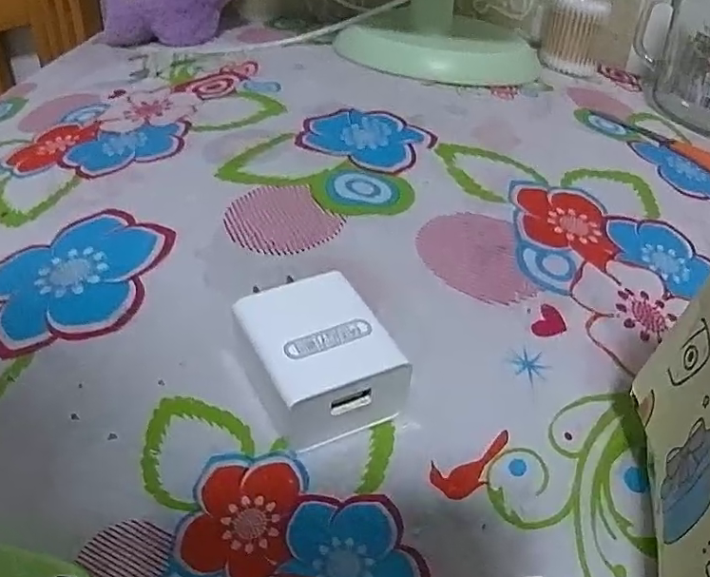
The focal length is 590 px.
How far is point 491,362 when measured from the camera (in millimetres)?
199

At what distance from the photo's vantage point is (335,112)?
360 mm

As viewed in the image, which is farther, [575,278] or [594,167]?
[594,167]

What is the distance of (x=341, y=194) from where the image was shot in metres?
0.279

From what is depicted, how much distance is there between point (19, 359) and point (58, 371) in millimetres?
20

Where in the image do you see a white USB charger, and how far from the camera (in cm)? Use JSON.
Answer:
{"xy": [320, 359], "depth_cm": 16.2}

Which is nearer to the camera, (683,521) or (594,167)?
(683,521)

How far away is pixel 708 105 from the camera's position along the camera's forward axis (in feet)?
1.344

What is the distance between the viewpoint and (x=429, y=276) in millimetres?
234

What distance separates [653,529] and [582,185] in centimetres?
20.9

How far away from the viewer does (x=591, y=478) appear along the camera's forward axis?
6.50 inches

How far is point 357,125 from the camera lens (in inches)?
13.53

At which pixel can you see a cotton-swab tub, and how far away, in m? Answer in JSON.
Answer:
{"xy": [574, 31], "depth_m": 0.465}

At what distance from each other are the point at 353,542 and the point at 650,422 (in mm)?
98

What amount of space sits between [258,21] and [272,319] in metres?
0.482

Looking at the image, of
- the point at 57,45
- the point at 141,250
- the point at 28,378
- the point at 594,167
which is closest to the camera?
the point at 28,378

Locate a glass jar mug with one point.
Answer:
(704, 45)

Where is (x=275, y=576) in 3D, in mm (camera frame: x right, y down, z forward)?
(-20, 73, 136)

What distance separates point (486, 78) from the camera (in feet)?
1.384

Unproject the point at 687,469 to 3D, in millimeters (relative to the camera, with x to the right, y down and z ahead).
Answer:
(90, 42, 133)
